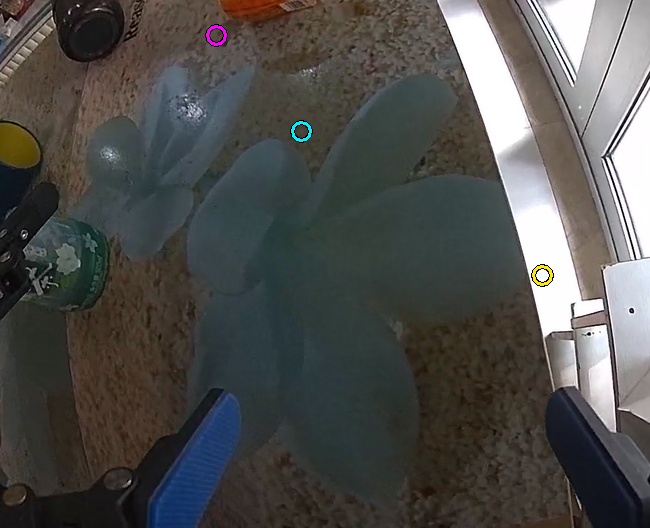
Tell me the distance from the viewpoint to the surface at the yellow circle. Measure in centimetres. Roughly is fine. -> 81 centimeters
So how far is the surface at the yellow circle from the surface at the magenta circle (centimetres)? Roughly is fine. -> 80 centimeters
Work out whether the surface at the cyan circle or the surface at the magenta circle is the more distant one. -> the surface at the magenta circle
